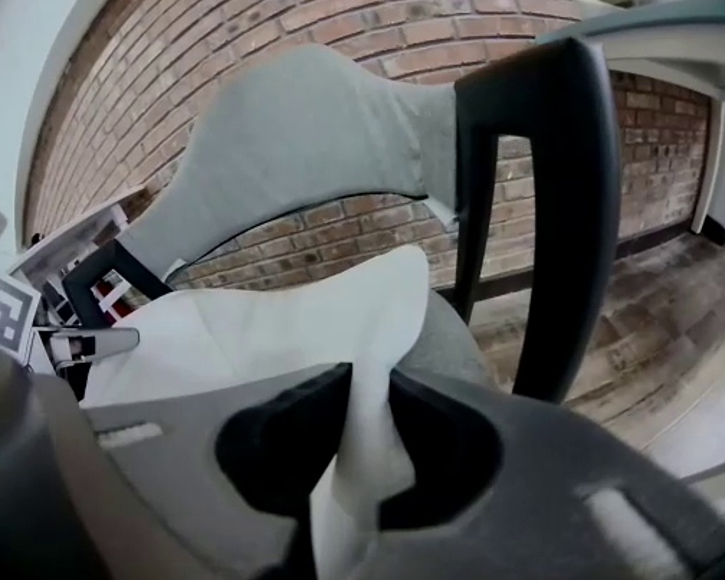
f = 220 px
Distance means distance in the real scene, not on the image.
* **the point at column 190, row 225 distance from the point at column 219, row 238:** 2 inches.
* **the point at column 440, row 81 camera depth:** 13 inches.
* **d(the point at column 327, row 161, the point at column 495, row 203):** 19 inches.
* **estimated 3D distance, the point at column 445, row 186 to the point at column 423, row 137:** 2 inches.
* **the point at column 495, row 203 camera depth:** 20 inches.
* **front-most of the point at column 423, row 137, the point at column 190, row 225:** The point at column 423, row 137.
